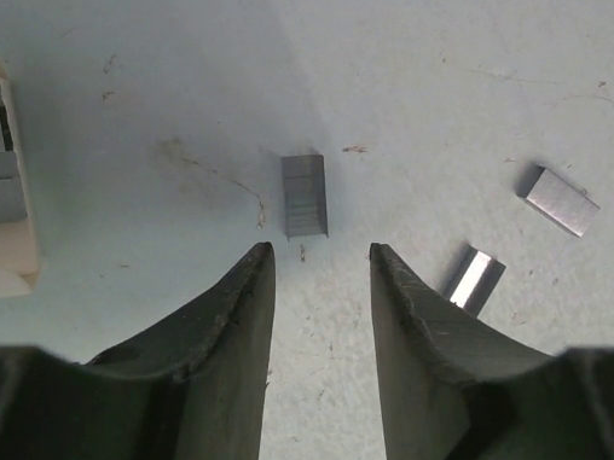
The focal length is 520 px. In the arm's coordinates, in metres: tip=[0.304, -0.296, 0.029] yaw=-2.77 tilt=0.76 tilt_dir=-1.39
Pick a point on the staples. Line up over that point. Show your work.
Staples: pixel (305, 196)
Spot straight below the gripper: (311, 240)
Offset right in the picture ≈ -0.002 m
Offset up in the picture ≈ 0.015 m
Picture right, in the arm's axes = (cos(yaw), sin(yaw)) = (cos(-2.77), sin(-2.77)) = (-0.932, -0.363)
Picture up, in the arm's axes = (-sin(yaw), cos(yaw)) = (0.363, -0.932)
Move = offset right × picture right + offset up × picture up = -0.002 × (-0.932, -0.363) + 0.015 × (0.363, -0.932) = (0.007, -0.013) m
Target = tip + move = (0.304, -0.296) + (0.007, -0.013) = (0.311, -0.309) m
Length of the move = √(0.007² + (-0.013)²) = 0.015 m
Lined up before the move (within 0.02 m)? 0.015 < 0.02, so yes
